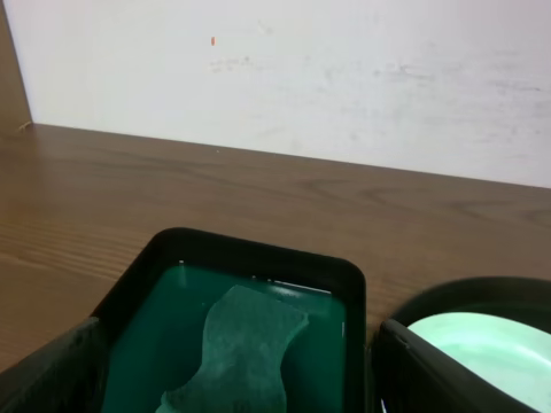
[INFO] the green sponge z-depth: 27.0 centimeters
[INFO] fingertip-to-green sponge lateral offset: Right 0.9 centimeters
